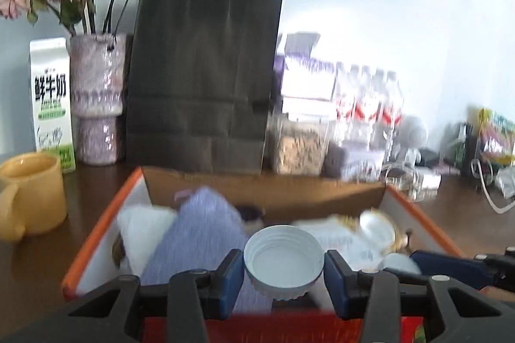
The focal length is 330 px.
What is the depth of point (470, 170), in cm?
75.3
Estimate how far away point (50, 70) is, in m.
0.406
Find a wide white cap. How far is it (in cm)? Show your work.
Position in the image: (284, 263)
Edges: (245, 245), (318, 278)
Apparent size = sqrt((318 - 245)^2 + (278 - 245)^2) = 80 px
Physical size ≈ 3.5 cm
Distance = focal length * physical size / apparent size = 330 * 3.5 / 80 = 14.4 cm
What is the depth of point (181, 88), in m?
0.529
